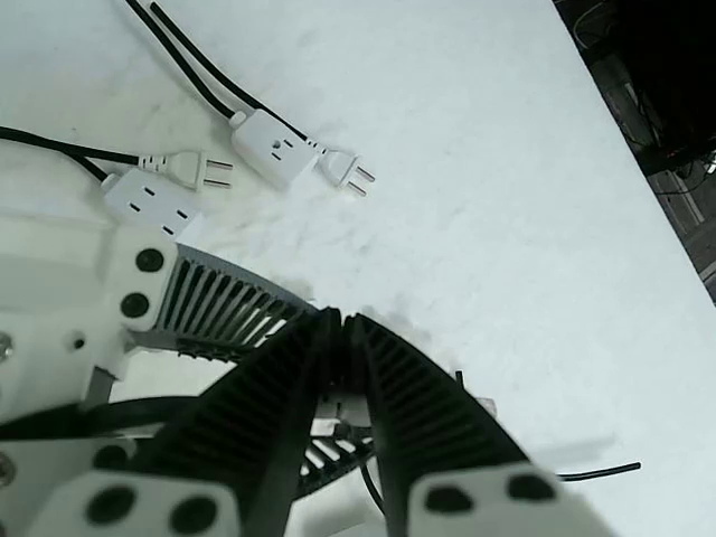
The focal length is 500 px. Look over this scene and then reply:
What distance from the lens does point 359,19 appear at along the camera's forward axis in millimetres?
366

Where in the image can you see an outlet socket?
(270, 147)

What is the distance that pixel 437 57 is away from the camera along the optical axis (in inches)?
15.13

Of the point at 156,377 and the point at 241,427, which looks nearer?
the point at 241,427

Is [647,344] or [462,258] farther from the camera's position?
[647,344]

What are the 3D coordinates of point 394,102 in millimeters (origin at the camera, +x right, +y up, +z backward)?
(17, 122, -369)

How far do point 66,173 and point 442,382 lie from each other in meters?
0.280

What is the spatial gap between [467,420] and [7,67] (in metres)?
0.331

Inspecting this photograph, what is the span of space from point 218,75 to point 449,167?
17.3 centimetres

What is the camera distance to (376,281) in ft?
1.157

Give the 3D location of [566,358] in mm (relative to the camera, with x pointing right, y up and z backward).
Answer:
(155, -71, -399)

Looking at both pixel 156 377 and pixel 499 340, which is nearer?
pixel 156 377

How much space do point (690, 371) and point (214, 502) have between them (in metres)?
0.476

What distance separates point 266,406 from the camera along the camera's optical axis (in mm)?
96

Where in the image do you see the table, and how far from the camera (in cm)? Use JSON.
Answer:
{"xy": [481, 214], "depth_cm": 38.5}

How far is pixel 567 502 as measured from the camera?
0.076 m

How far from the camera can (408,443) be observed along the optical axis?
0.295 feet

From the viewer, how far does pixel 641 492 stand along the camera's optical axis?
410mm

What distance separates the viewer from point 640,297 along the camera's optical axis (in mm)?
427
